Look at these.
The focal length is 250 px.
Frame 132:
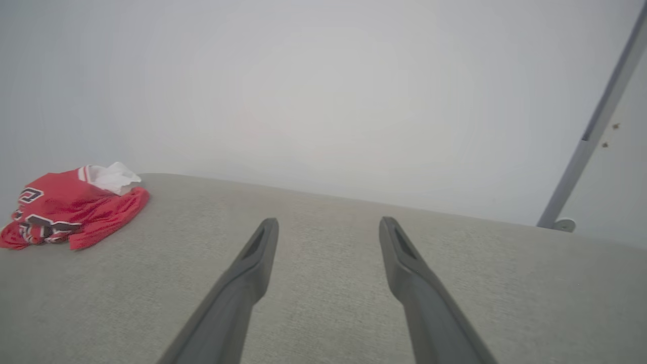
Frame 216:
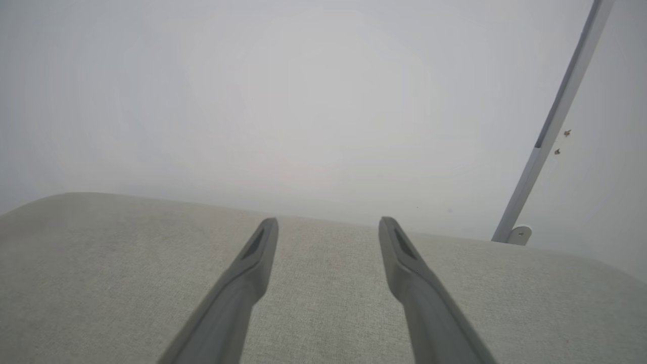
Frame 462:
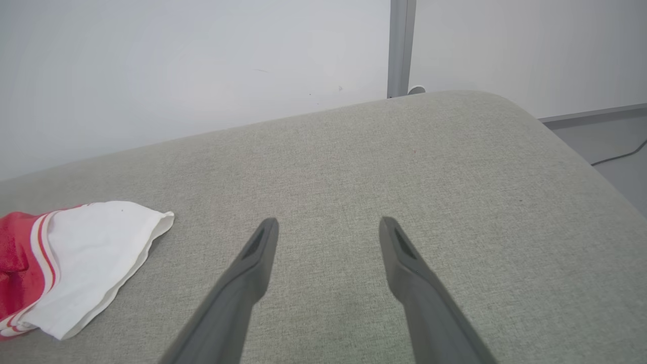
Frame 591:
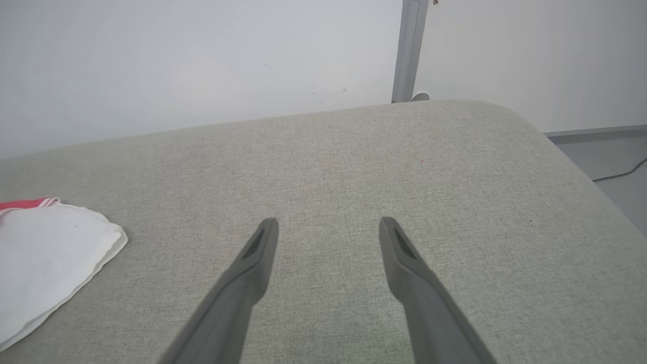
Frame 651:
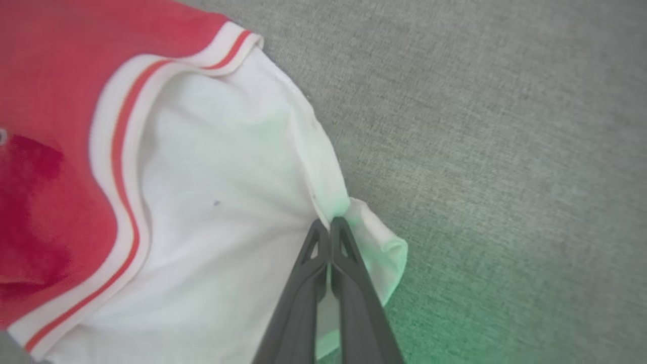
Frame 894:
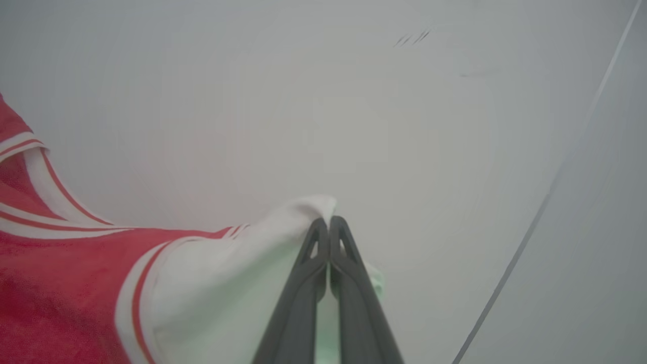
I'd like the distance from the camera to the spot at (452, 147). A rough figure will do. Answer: Roughly 38 cm
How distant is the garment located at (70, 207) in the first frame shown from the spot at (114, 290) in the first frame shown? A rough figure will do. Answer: Roughly 18 cm
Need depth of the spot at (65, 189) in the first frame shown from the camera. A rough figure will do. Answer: Roughly 37 cm
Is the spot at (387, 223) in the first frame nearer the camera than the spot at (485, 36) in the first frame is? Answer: Yep
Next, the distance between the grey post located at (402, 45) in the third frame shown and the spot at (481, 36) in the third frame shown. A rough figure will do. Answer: Roughly 18 cm
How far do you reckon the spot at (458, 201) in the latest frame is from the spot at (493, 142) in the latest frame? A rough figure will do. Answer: Roughly 10 cm
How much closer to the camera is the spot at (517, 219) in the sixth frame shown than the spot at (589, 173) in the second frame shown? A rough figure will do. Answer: 10 cm
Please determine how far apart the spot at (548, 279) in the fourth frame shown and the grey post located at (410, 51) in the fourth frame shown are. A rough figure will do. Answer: Roughly 47 cm
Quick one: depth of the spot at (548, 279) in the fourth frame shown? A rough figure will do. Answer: Roughly 18 cm
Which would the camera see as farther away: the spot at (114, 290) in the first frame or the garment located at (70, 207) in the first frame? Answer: The garment located at (70, 207) in the first frame
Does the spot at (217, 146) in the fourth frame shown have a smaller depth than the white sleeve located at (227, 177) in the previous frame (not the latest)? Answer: Nope
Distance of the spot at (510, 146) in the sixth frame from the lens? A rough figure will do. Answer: Roughly 37 cm
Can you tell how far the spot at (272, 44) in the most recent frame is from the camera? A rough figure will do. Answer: Roughly 41 cm
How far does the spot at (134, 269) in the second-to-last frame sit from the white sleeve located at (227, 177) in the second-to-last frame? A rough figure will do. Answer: Roughly 6 cm
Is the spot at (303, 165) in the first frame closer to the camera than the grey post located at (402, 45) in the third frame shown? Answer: Nope
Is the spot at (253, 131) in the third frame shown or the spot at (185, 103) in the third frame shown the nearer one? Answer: The spot at (253, 131) in the third frame shown
